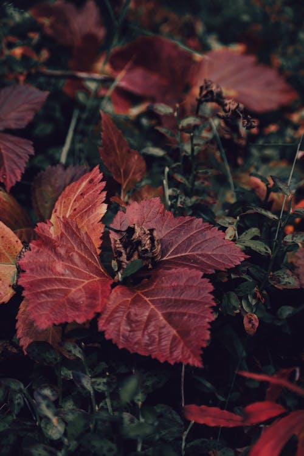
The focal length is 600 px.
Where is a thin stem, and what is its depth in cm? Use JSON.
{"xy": [224, 158], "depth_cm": 43.6}
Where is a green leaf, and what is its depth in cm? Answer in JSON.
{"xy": [255, 246], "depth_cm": 32.9}
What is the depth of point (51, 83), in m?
0.558
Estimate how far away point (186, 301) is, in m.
0.303
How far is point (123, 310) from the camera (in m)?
0.302
